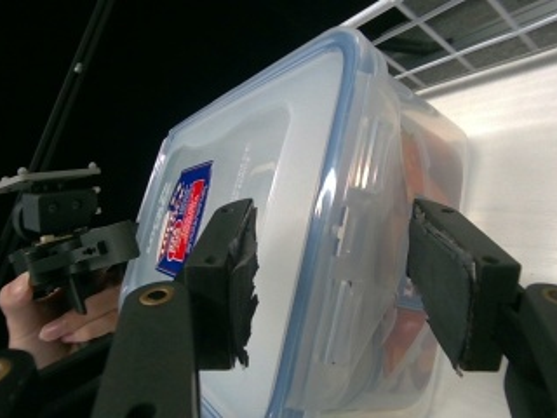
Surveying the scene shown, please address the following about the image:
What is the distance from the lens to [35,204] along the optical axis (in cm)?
29.0

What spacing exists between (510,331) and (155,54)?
1.27 m

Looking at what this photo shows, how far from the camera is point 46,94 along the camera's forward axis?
3.396 ft

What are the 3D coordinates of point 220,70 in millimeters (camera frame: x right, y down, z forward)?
(-194, -464, 1280)

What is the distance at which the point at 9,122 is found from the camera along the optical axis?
3.277ft

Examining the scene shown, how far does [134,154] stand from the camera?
1.15 m

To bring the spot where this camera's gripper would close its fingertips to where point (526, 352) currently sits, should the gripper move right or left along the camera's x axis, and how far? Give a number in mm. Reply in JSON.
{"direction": "right", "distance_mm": 25}

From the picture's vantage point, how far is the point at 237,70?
4.306 feet

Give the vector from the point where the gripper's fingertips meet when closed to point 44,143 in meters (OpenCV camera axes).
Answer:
(-0.625, -0.177, 0.908)

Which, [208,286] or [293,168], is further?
[293,168]

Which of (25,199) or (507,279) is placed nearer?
(507,279)

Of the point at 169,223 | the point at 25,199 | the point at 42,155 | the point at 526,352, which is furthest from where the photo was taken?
the point at 42,155

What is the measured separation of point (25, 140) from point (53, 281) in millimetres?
943

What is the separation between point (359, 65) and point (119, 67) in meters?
1.20

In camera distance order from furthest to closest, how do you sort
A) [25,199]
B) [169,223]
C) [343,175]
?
[25,199]
[169,223]
[343,175]

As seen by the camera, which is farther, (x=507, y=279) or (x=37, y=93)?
(x=37, y=93)

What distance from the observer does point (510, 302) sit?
6.7 centimetres

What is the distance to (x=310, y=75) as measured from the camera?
94 mm

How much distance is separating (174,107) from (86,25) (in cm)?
31.2

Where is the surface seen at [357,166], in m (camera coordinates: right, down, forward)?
(0.017, -0.009, 0.081)

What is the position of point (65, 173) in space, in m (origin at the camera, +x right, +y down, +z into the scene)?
(-0.170, -0.029, 0.311)

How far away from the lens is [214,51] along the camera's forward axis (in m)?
1.27

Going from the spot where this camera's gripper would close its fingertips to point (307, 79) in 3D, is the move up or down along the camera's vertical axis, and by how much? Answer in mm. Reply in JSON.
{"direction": "up", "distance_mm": 39}

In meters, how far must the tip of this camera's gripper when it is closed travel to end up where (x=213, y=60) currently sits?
1.28

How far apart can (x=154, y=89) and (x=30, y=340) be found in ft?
3.30

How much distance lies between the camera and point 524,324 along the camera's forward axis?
0.06 meters
